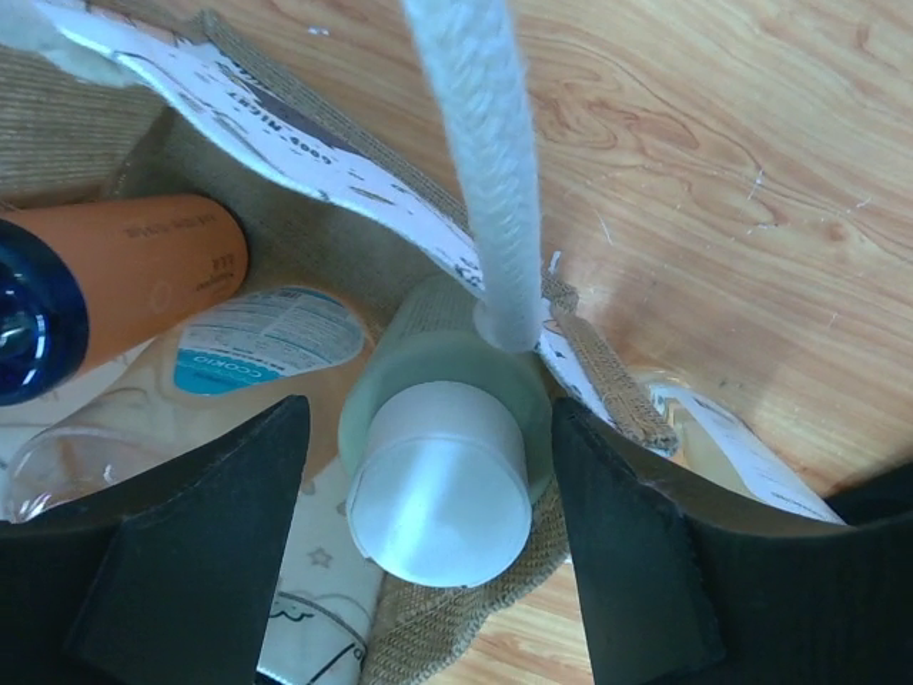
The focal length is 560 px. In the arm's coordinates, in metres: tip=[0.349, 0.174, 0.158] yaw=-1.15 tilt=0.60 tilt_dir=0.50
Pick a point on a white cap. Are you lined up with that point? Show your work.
White cap: at (440, 493)
Spot straight below the gripper: (428, 411)
Offset right in the picture: about 0.005 m
Offset up in the picture: about -0.014 m
Picture right, in the arm's axes = (cos(yaw), sin(yaw)) = (cos(-1.15), sin(-1.15)) = (0.408, -0.913)
Picture up, in the arm's axes = (-sin(yaw), cos(yaw)) = (0.913, 0.408)
Move = offset right * picture right + offset up * picture up = 0.005 * (0.408, -0.913) + (-0.014) * (0.913, 0.408) = (-0.011, -0.010) m
Target = tip + move = (0.349, 0.174) + (-0.011, -0.010) = (0.338, 0.164) m
Length of the move = sqrt((-0.011)^2 + (-0.010)^2) = 0.015 m
Lined up (within 0.02 m)? 0.015 < 0.02, so yes
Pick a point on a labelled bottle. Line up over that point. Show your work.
Labelled bottle: at (264, 336)
Spot straight below the gripper: (428, 411)
Offset right in the picture: about -0.066 m
Offset up in the picture: about 0.005 m
Picture right, in the arm's axes = (cos(yaw), sin(yaw)) = (cos(-1.15), sin(-1.15)) = (0.408, -0.913)
Picture up, in the arm's axes = (-sin(yaw), cos(yaw)) = (0.913, 0.408)
Move = offset right * picture right + offset up * picture up = -0.066 * (0.408, -0.913) + 0.005 * (0.913, 0.408) = (-0.022, 0.062) m
Target = tip + move = (0.349, 0.174) + (-0.022, 0.062) = (0.327, 0.236) m
Length of the move = sqrt((-0.022)^2 + 0.062^2) = 0.066 m
Lined up before the move (within 0.02 m)? 0.066 >= 0.02, so no
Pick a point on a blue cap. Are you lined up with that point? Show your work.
Blue cap: at (34, 317)
Spot straight below the gripper: (428, 411)
Offset right in the picture: about -0.108 m
Offset up in the picture: about 0.024 m
Picture right, in the arm's axes = (cos(yaw), sin(yaw)) = (cos(-1.15), sin(-1.15)) = (0.408, -0.913)
Picture up, in the arm's axes = (-sin(yaw), cos(yaw)) = (0.913, 0.408)
Move = offset right * picture right + offset up * picture up = -0.108 * (0.408, -0.913) + 0.024 * (0.913, 0.408) = (-0.022, 0.108) m
Target = tip + move = (0.349, 0.174) + (-0.022, 0.108) = (0.327, 0.282) m
Length of the move = sqrt((-0.022)^2 + 0.108^2) = 0.110 m
Lined up (within 0.02 m)? 0.110 >= 0.02, so no
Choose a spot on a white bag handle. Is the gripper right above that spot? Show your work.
White bag handle: at (478, 171)
Spot straight below the gripper: (428, 411)
Offset right in the picture: about 0.014 m
Offset up in the picture: about 0.060 m
Picture right, in the arm's axes = (cos(yaw), sin(yaw)) = (cos(-1.15), sin(-1.15)) = (0.408, -0.913)
Picture up, in the arm's axes = (-sin(yaw), cos(yaw)) = (0.913, 0.408)
Move = offset right * picture right + offset up * picture up = 0.014 * (0.408, -0.913) + 0.060 * (0.913, 0.408) = (0.060, 0.012) m
Target = tip + move = (0.349, 0.174) + (0.060, 0.012) = (0.409, 0.186) m
Length of the move = sqrt(0.060^2 + 0.012^2) = 0.061 m
Lined up (within 0.02 m)? 0.061 >= 0.02, so no
